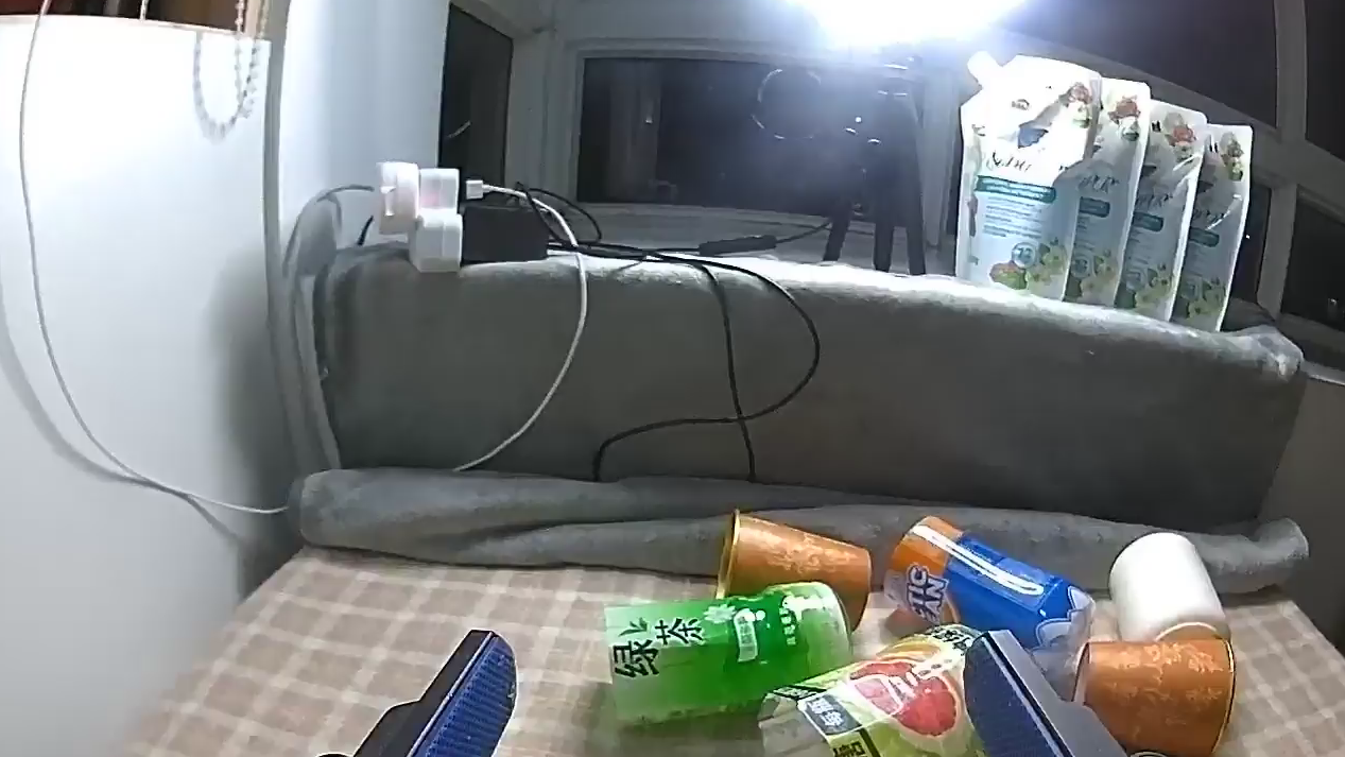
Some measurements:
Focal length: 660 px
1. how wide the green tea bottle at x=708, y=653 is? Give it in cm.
5.5 centimeters
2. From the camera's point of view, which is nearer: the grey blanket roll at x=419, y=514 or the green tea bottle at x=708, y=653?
The green tea bottle
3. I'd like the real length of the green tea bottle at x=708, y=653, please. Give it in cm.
11.3 centimeters
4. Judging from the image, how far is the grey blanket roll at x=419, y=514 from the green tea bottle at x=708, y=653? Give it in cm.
24.2 centimeters
